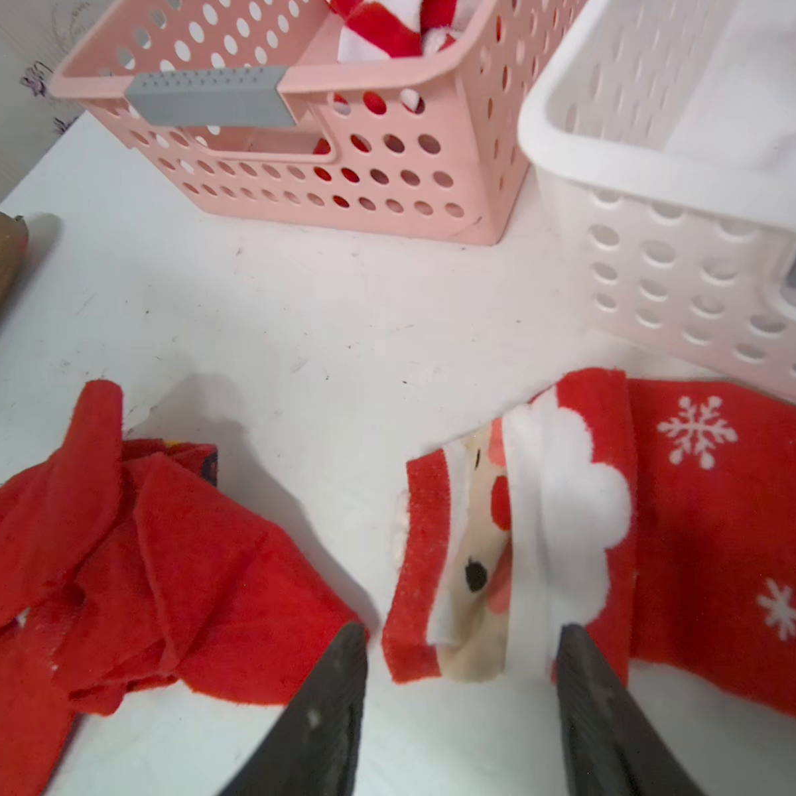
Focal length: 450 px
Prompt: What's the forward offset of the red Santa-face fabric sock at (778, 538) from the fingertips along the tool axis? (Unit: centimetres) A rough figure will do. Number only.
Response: 3

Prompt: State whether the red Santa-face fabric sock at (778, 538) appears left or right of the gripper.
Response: right

